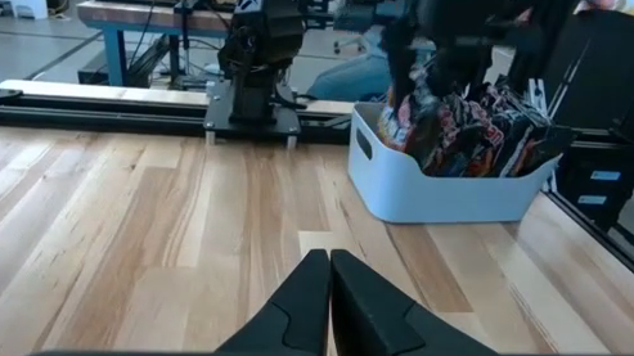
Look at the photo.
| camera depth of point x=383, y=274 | 35.9 cm. |
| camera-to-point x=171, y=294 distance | 30.5 cm. |
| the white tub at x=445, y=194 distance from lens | 42.3 cm. |
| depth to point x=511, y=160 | 41.4 cm. |
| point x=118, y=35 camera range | 147.1 cm. |
